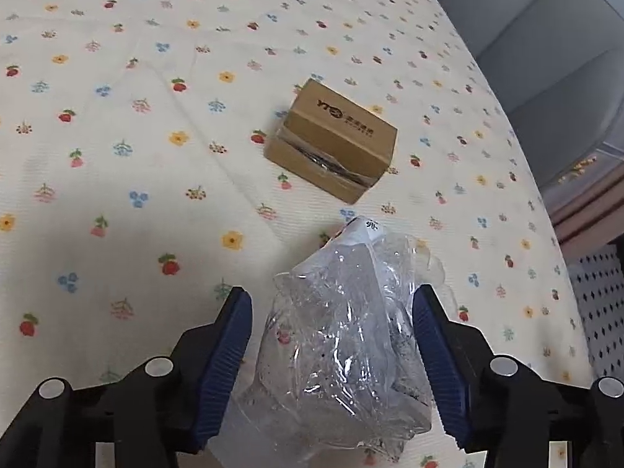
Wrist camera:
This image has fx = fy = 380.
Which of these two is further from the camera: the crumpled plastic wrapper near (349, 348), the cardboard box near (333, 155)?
the cardboard box

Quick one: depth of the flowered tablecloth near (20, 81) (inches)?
approximately 5 inches

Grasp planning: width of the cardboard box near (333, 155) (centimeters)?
approximately 5 centimeters

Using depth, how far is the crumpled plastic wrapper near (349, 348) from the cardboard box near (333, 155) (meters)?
approximately 0.07 meters

